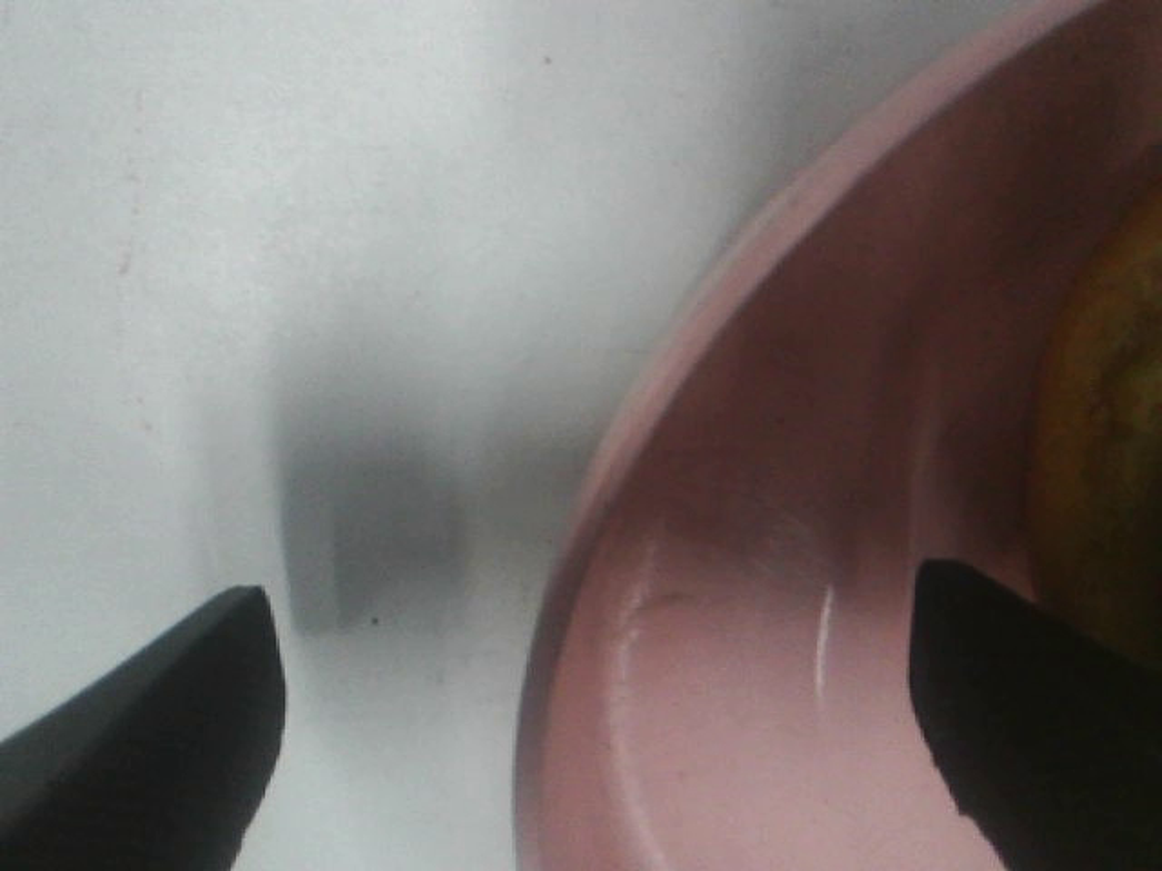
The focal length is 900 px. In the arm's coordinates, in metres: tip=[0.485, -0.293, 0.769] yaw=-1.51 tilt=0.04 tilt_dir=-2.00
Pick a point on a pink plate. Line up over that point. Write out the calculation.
Pink plate: at (821, 436)
Where the gripper would land: (578, 593)
Error right in the image ≈ 0.034 m
Error up in the image ≈ 0.024 m
Image right, in the arm's axes = (cos(yaw), sin(yaw)) = (cos(-1.51), sin(-1.51)) = (0.061, -0.998)
Image up, in the arm's axes = (-sin(yaw), cos(yaw)) = (0.998, 0.061)
Move = error right * image right + error up * image up = 0.034 * (0.061, -0.998) + 0.024 * (0.998, 0.061) = (0.026, -0.032) m
Target = tip + move = (0.485, -0.293) + (0.026, -0.032) = (0.511, -0.325) m
Distance to move = sqrt(0.026^2 + (-0.032)^2) = 0.041 m
Lined up already (within 0.02 m)? 0.041 >= 0.02, so no
